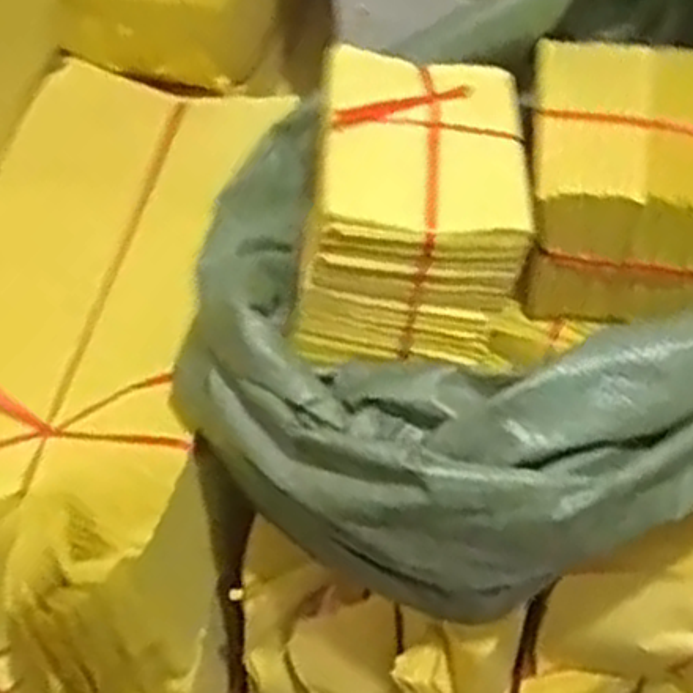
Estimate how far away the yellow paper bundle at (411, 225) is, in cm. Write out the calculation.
Endpoints: (395, 58), (395, 360)
Physical span ≈ 19.4 cm
Span in the image = 360 - 58 = 302 px
Focal length ≈ 1150 px
Distance = focal length · physical span / span in the image = 1150 · 19.4 / 302 = 73.9 cm
